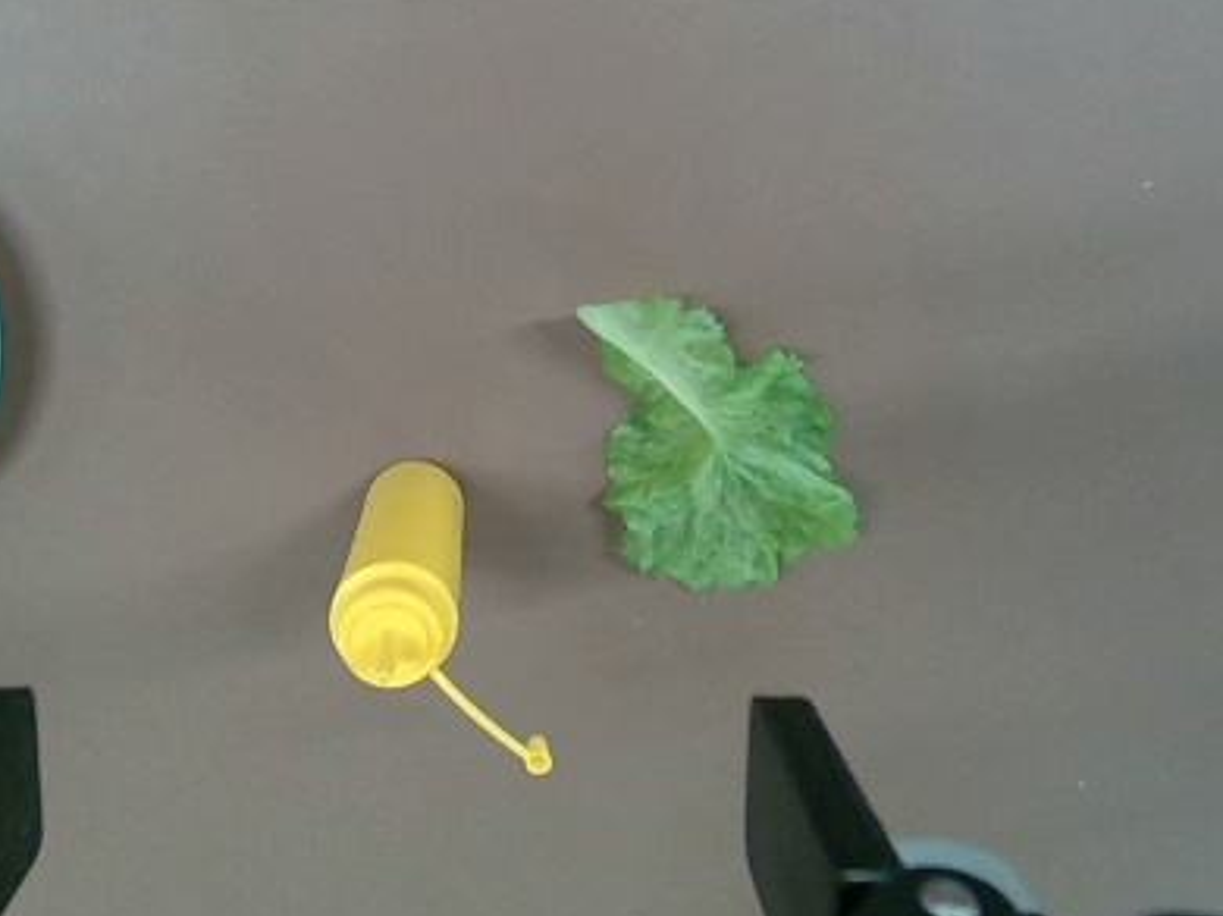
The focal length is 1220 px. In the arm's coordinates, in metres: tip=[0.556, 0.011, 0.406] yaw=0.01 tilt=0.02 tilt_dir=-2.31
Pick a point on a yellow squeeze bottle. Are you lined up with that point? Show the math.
Yellow squeeze bottle: pixel (402, 575)
Spot straight below the gripper: (462, 300)
Error right in the picture ≈ -0.021 m
Error up in the picture ≈ -0.085 m
Picture right, in the arm's axes = (cos(yaw), sin(yaw)) = (cos(0.01), sin(0.01)) = (1.000, 0.010)
Picture up, in the arm's axes = (-sin(yaw), cos(yaw)) = (-0.010, 1.000)
Move = error right × picture right + error up × picture up = -0.021 × (1.000, 0.010) + (-0.085) × (-0.010, 1.000) = (-0.020, -0.085) m
New position = tip + move = (0.556, 0.011) + (-0.020, -0.085) = (0.536, -0.074) m
Length of the move = √((-0.020)² + (-0.085)²) = 0.087 m
Lined up (within 0.02 m)? 0.087 ≥ 0.02, so no
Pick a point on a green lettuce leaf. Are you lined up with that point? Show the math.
Green lettuce leaf: pixel (722, 490)
Spot straight below the gripper: (462, 300)
Error right in the picture ≈ 0.120 m
Error up in the picture ≈ -0.089 m
Picture right, in the arm's axes = (cos(yaw), sin(yaw)) = (cos(0.01), sin(0.01)) = (1.000, 0.010)
Picture up, in the arm's axes = (-sin(yaw), cos(yaw)) = (-0.010, 1.000)
Move = error right × picture right + error up × picture up = 0.120 × (1.000, 0.010) + (-0.089) × (-0.010, 1.000) = (0.121, -0.088) m
New position = tip + move = (0.556, 0.011) + (0.121, -0.088) = (0.677, -0.077) m
Length of the move = √(0.121² + (-0.088)²) = 0.150 m
Lined up (within 0.02 m)? 0.150 ≥ 0.02, so no
